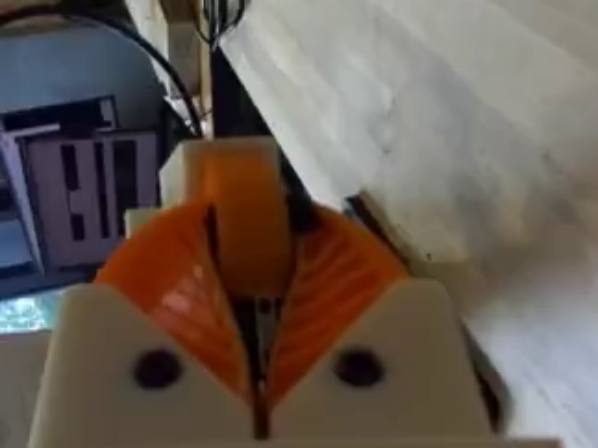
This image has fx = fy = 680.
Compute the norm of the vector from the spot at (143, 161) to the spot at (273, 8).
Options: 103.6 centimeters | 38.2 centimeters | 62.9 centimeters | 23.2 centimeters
62.9 centimeters
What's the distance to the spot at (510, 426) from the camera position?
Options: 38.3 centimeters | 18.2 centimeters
38.3 centimeters
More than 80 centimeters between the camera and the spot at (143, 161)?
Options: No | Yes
Yes
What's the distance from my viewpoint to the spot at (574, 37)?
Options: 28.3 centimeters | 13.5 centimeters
28.3 centimeters
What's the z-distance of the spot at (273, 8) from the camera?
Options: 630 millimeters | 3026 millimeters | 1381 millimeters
630 millimeters
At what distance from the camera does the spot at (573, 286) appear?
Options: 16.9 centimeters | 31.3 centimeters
31.3 centimeters
